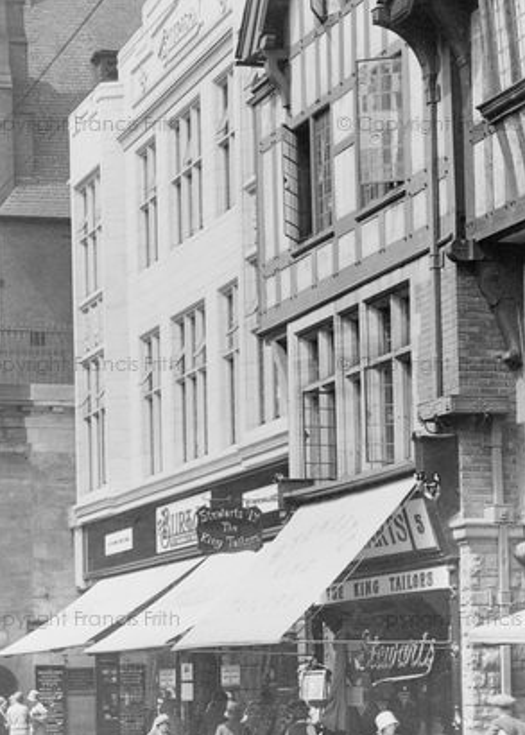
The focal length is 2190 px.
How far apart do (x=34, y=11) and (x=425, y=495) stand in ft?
116

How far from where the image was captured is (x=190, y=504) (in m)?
34.1

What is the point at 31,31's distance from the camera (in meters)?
54.9

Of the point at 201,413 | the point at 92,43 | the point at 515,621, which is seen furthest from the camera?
the point at 92,43

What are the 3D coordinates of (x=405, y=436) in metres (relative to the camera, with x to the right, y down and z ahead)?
(1.59, 0.77, 24.38)

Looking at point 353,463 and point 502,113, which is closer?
point 502,113

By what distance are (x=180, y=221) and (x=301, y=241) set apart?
8.52m

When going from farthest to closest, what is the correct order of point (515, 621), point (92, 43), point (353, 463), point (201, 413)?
point (92, 43), point (201, 413), point (353, 463), point (515, 621)

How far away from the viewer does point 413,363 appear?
2393cm

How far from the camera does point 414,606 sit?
24.1m

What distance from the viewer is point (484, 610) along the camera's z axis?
72.1ft

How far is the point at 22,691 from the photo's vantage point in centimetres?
4442

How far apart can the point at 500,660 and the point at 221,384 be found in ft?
40.1

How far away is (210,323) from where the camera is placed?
33819 mm

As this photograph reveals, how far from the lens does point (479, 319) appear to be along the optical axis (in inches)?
884

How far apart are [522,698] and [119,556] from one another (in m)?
17.4

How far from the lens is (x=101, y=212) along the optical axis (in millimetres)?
39050

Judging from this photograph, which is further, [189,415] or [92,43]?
[92,43]

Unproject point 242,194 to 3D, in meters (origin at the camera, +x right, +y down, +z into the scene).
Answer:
(-0.29, -2.53, 32.06)

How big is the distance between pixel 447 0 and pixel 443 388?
13.1ft

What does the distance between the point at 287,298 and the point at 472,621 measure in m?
6.95

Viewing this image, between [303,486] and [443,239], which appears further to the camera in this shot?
[303,486]

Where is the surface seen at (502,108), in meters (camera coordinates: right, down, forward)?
(2.37, -2.56, 21.65)
